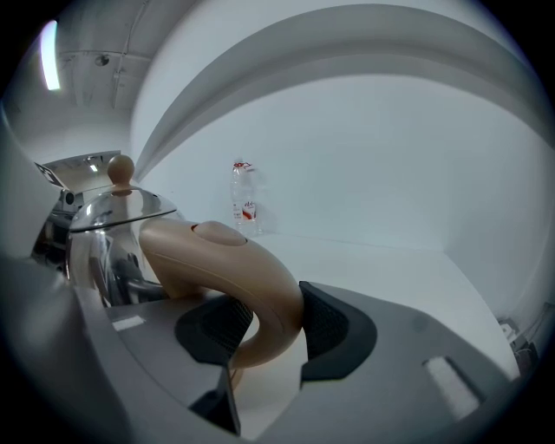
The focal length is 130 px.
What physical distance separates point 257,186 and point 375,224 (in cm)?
44.6

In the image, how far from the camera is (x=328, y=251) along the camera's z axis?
36.6 cm

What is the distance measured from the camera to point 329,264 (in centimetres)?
30.9

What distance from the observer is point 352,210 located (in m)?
0.374

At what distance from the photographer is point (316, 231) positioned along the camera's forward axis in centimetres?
44.9

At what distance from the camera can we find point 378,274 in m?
0.244

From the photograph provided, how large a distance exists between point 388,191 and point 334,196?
165 mm

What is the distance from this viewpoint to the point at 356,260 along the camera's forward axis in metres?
0.307

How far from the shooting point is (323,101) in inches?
12.33

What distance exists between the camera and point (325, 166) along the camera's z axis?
377 mm

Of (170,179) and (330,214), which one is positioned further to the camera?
(170,179)

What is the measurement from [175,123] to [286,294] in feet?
3.791

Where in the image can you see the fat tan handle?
(217, 259)

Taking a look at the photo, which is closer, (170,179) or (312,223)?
(312,223)

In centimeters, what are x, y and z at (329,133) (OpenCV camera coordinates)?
(15.5, -26.4, 34.1)

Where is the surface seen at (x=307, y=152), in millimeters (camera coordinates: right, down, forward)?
(94, -221, 390)

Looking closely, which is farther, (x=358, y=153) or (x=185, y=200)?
(x=185, y=200)

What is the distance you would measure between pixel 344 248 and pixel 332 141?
329mm
